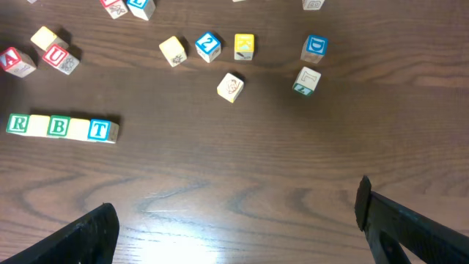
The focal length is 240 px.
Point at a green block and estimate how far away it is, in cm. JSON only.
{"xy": [59, 123], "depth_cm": 34.8}
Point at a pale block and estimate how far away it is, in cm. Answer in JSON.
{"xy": [230, 87], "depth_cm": 36.2}
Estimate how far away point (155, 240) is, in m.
0.35
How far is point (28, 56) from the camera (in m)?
0.38
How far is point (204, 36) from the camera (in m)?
0.37
